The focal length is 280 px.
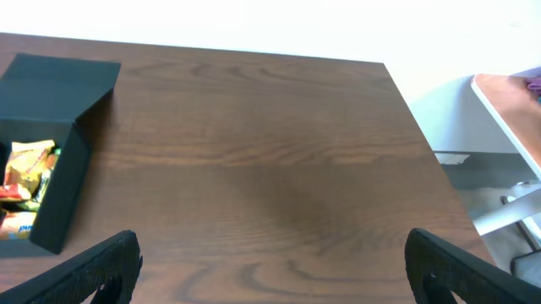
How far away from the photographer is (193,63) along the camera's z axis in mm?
658

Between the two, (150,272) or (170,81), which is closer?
(150,272)

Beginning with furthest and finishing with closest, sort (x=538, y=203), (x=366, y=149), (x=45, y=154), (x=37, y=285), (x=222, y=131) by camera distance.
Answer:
1. (x=538, y=203)
2. (x=366, y=149)
3. (x=222, y=131)
4. (x=45, y=154)
5. (x=37, y=285)

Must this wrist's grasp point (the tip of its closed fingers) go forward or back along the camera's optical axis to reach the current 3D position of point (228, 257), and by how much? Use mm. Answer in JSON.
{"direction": "forward", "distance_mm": 334}

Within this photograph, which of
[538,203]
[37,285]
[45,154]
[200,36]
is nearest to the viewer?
[37,285]

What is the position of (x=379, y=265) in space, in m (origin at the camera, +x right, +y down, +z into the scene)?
(0.193, 0.198, 0.469)

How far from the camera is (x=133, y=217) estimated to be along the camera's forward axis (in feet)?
1.425

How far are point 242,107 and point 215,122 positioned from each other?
7.2 centimetres

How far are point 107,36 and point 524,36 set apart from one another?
114.1 centimetres

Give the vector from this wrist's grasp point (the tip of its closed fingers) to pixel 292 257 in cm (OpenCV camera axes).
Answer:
(4.1, 14.1, 35.3)

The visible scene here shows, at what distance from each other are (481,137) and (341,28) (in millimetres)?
987

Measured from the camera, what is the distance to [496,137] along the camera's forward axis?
1.265 metres

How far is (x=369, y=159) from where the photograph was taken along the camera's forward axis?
0.598 metres

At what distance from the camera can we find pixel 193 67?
2.135ft

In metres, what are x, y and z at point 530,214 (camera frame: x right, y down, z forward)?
(0.815, 0.197, 0.845)

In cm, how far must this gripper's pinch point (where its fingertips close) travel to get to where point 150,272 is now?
37.4

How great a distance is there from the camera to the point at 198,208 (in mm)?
463

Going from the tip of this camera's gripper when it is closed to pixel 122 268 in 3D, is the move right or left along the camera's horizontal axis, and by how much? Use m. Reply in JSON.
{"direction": "left", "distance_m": 0.047}

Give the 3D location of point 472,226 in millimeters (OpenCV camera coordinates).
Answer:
(417, 155, 552)

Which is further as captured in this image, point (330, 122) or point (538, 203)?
point (538, 203)

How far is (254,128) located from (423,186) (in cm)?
38.5

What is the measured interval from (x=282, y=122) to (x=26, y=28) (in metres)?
0.611

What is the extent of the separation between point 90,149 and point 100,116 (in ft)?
0.266

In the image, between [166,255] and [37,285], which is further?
[166,255]

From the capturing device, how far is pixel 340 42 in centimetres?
74.6

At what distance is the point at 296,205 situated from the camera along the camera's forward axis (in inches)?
19.76

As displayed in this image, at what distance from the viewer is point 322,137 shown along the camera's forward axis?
0.607m
